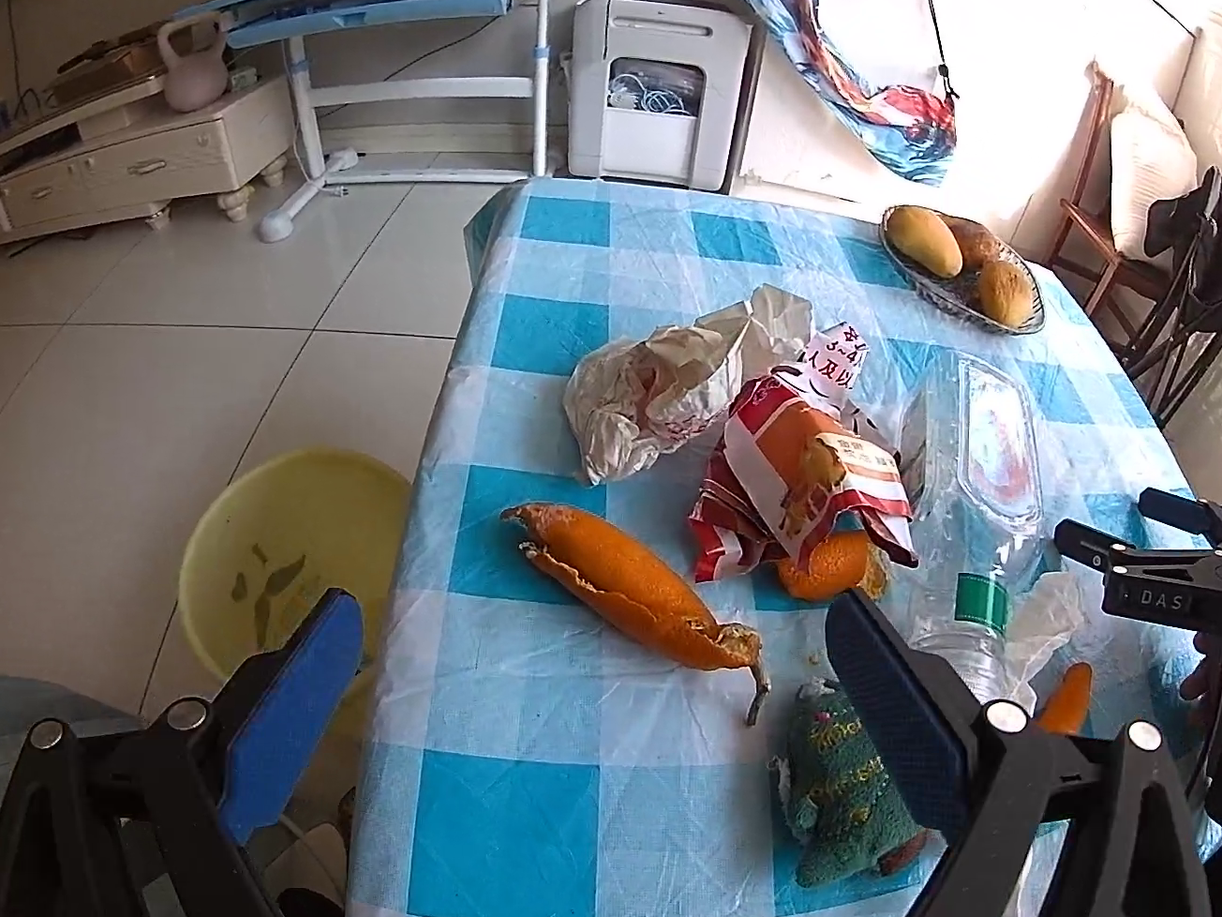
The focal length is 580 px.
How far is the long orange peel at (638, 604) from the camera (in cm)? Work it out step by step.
Physical span ≈ 2.7 cm
Endpoints: (618, 632), (668, 566)
Apparent span = √((668 - 618)² + (632 - 566)²) = 83 px
Depth = focal length × physical span / apparent span = 580 × 2.7 / 83 = 18.9 cm
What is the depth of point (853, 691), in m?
0.09
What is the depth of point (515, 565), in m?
0.20
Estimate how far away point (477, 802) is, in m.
0.15
